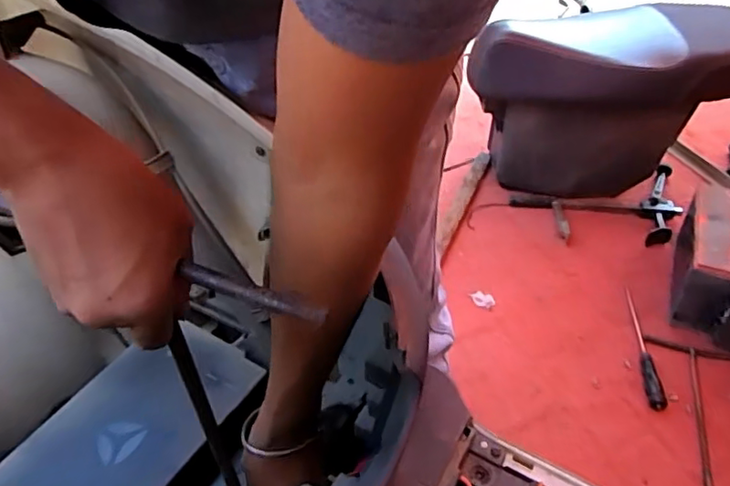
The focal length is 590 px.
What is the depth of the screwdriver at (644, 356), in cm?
115.8
